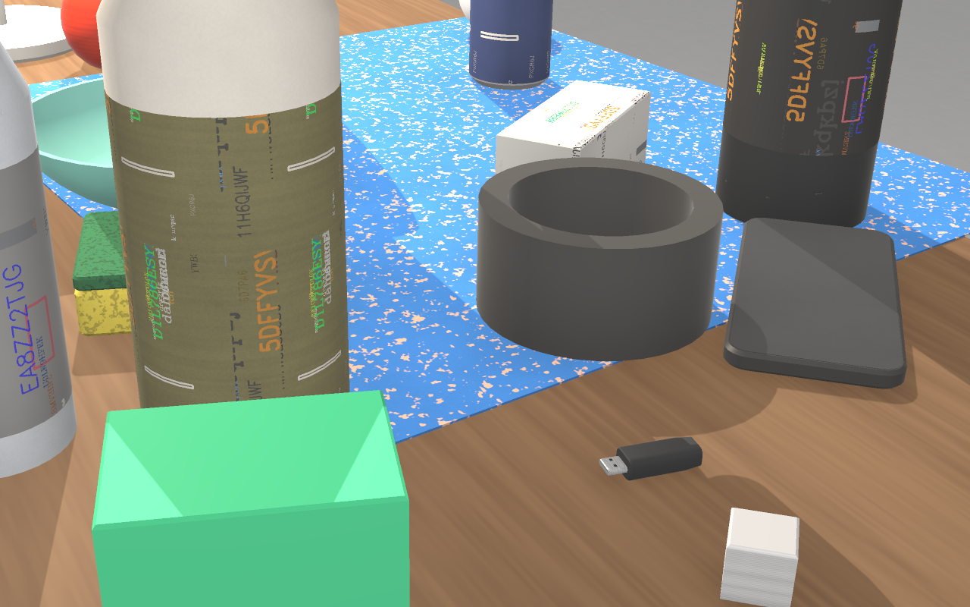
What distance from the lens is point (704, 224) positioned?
0.498 m

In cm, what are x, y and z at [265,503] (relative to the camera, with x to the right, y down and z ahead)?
(-4.8, 4.4, 27.8)

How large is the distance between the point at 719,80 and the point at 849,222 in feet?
11.734

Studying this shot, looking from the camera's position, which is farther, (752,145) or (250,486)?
(752,145)

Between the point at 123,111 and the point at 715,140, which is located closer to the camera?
the point at 123,111

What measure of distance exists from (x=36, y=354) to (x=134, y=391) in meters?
0.062

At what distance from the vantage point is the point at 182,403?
0.393m

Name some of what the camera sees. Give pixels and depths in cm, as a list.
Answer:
- plug (654, 458): 42.3 cm
- block (760, 558): 36.1 cm

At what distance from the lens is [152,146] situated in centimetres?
35.7

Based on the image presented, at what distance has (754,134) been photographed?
60.6 centimetres

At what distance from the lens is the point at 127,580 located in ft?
0.906

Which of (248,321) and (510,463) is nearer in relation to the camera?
(248,321)

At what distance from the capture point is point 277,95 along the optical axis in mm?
353

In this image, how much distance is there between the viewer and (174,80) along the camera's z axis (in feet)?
1.132

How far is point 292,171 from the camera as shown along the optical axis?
365mm

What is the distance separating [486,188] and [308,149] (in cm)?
16.9

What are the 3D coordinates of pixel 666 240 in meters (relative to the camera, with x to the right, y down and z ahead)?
(0.069, -0.024, 0.484)

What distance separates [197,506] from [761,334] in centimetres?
28.6
